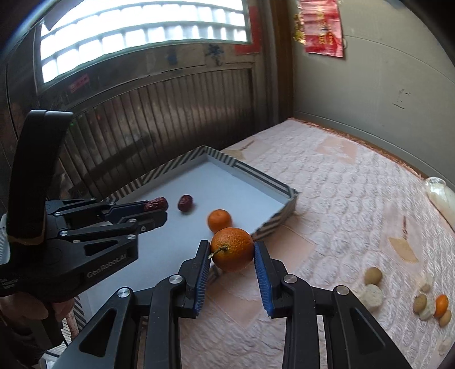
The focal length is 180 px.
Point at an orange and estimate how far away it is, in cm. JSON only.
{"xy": [231, 246], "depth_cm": 11.1}
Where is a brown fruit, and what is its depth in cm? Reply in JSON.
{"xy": [160, 203], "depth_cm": 17.7}
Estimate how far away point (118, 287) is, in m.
0.17
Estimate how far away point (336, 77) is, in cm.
45.5
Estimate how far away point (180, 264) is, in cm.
19.9
